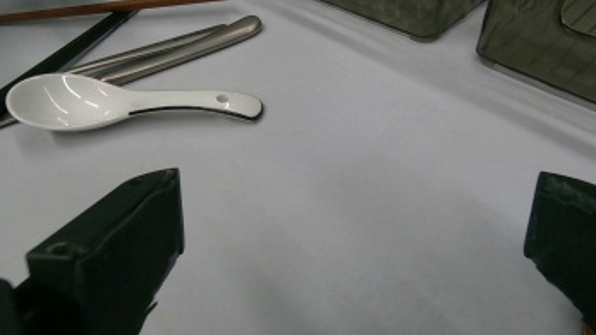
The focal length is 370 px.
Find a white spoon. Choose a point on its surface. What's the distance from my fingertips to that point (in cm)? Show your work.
Where the fingertips would meet: at (344, 183), depth ≈ 11.2 cm
White spoon: at (59, 102), depth ≈ 20.1 cm
Forward = object depth − fingertip depth = 20.1 − 11.2 = 8.9 cm
Right of the fingertips ≈ -14.8 cm
Down from the fingertips ≈ -3.8 cm
Distance = √(forward² + right² + down²) = √(8.9² + (-14.8)² + (-3.8)²) = 17.7 cm
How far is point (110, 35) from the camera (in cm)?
27.3
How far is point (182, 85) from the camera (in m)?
0.22
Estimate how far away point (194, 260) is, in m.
0.14
